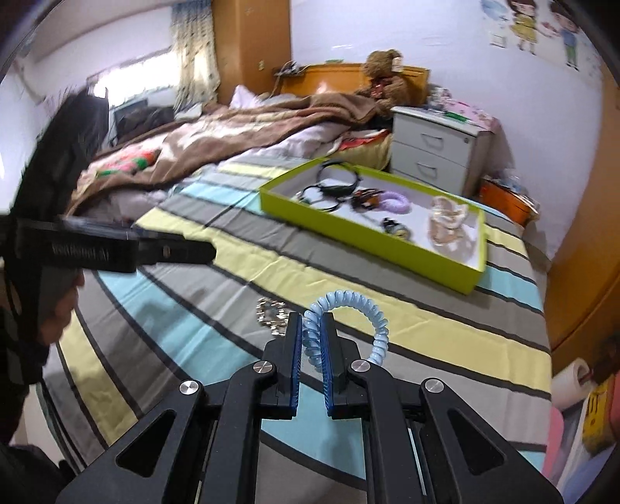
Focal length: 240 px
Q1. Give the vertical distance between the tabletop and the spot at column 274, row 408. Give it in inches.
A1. ~3.4 inches

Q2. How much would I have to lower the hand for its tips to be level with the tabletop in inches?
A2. ~2.0 inches

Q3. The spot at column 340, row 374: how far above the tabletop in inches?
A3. ~3.4 inches

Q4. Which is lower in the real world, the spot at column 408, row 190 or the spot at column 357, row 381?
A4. the spot at column 408, row 190

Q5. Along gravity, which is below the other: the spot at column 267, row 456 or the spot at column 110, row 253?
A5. the spot at column 267, row 456

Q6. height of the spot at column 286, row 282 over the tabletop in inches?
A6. ~0.0 inches

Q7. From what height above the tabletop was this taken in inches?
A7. ~6.5 inches

